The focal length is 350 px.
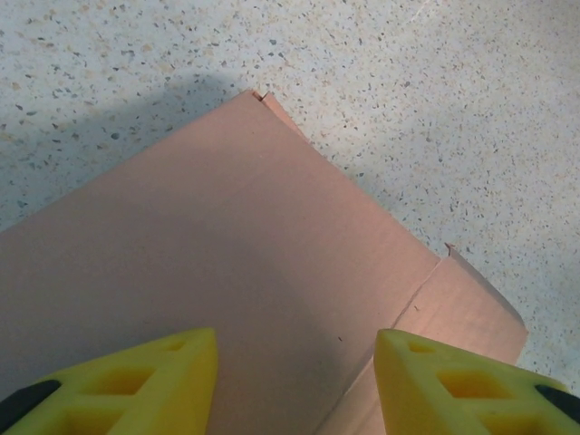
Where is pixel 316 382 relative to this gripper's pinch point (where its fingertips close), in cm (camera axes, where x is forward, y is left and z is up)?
(0.6, -0.6, -1.3)

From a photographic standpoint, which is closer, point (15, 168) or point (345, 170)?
point (15, 168)

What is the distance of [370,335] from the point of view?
10.9 cm

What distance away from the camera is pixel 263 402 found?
9.4 centimetres

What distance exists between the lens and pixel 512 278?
267mm

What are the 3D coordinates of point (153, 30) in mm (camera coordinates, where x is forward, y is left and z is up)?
(177, 69, 95)

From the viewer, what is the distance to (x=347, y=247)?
121mm

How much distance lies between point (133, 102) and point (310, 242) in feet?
0.366

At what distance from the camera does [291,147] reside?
135 mm

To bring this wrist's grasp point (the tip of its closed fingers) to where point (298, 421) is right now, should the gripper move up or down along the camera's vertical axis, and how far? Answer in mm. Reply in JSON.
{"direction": "down", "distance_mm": 21}

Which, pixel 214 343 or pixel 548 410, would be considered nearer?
pixel 548 410

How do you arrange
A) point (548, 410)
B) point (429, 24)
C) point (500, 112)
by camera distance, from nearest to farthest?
point (548, 410), point (429, 24), point (500, 112)

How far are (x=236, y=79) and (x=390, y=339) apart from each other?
16.2cm

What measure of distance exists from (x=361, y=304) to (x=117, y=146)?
0.410 feet

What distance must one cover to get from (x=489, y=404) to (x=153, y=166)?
0.108m

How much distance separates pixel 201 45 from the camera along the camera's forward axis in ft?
0.617

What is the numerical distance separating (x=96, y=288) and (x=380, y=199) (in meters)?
0.171

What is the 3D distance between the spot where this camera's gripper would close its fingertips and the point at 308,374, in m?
0.013

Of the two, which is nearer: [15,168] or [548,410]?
[548,410]

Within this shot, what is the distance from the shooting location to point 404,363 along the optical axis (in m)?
0.071

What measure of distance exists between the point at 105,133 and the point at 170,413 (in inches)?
5.23

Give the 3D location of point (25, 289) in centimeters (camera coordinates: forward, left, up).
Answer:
(9.0, 6.8, -1.9)

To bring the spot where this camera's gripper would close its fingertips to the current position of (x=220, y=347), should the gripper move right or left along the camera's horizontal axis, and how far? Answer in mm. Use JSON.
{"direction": "left", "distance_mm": 20}

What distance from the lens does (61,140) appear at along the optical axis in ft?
0.484

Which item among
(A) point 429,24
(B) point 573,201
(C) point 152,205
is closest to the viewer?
(C) point 152,205

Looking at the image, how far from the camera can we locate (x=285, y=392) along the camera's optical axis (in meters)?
0.096

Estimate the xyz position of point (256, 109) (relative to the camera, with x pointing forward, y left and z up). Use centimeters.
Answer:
(13.9, 1.3, 4.3)
